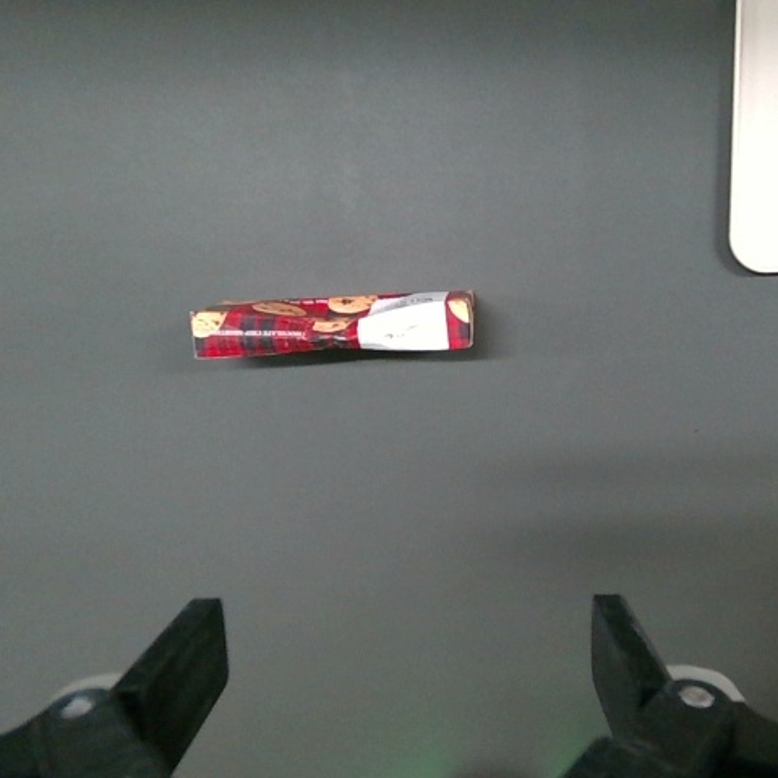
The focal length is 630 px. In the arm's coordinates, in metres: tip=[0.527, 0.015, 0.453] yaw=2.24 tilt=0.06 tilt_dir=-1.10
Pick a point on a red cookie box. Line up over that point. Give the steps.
Red cookie box: pixel (333, 326)
Going straight down, the gripper lands at: (463, 381)
Offset right in the image ≈ -0.107 m
Offset up in the image ≈ 0.055 m
Image right, in the arm's axes = (cos(yaw), sin(yaw)) = (cos(2.24), sin(2.24)) = (-0.620, 0.784)
Image up, in the arm's axes = (-sin(yaw), cos(yaw)) = (-0.784, -0.620)
Move = offset right * image right + offset up * image up = -0.107 * (-0.620, 0.784) + 0.055 * (-0.784, -0.620) = (0.023, -0.118) m
Goal = tip + move = (0.527, 0.015) + (0.023, -0.118) = (0.550, -0.103) m
Length of the move = sqrt(0.023^2 + (-0.118)^2) = 0.120 m
Already lined up (within 0.02 m)? 0.120 >= 0.02, so no
